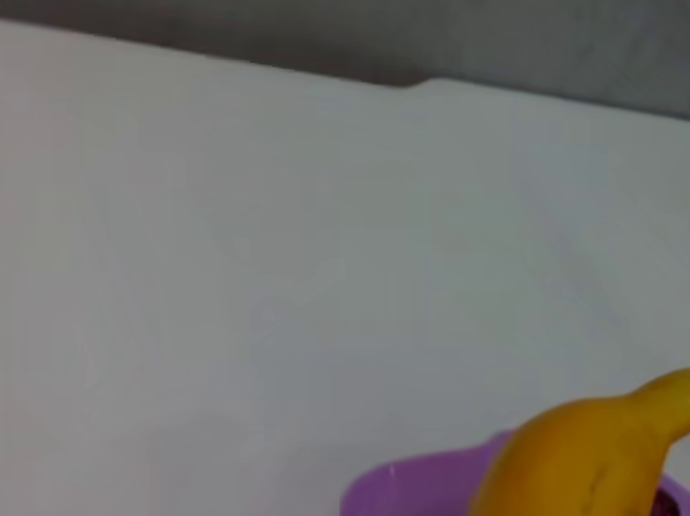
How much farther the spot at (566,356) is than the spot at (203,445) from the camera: 120 mm.
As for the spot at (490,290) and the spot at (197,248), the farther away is the spot at (490,290).
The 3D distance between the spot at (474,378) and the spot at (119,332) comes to 154 mm.
